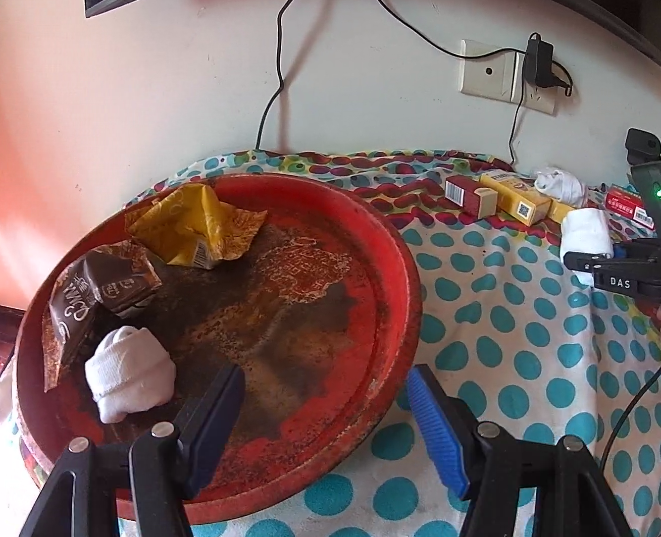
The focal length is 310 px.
Which lies at a shorter distance from the camera: the surface at [441, 114] or the rolled white sock at [130, 380]?
The rolled white sock at [130, 380].
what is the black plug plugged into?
the white socket on the wall
What is the distance between the surface at [211, 371] and the worn red tray at [406, 288], measured point to point in cm?
13.8 centimetres.
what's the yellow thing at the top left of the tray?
it's a crumpled yellow wrapper.
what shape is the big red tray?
the big red tray is round.
If you stretched a string from the rolled white sock at [130, 380] straight to the brown snack packet at [98, 288], how long would it be in cm?
6.6 centimetres.
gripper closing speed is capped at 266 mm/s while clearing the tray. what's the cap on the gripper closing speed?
266 mm/s
